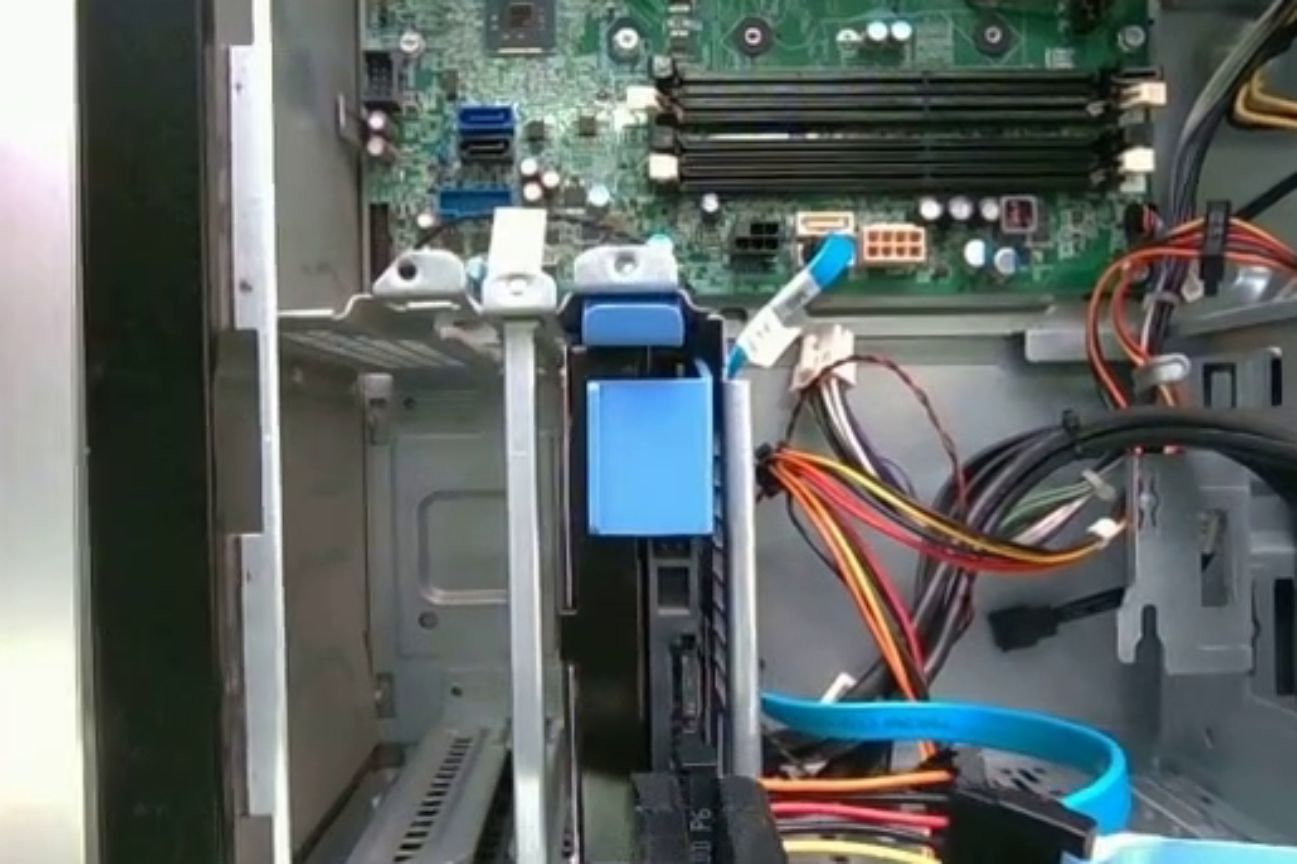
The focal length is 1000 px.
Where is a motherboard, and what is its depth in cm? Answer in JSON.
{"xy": [711, 36], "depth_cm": 30.8}
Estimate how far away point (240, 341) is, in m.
0.156
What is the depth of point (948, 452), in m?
0.321
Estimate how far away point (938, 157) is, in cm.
30.3
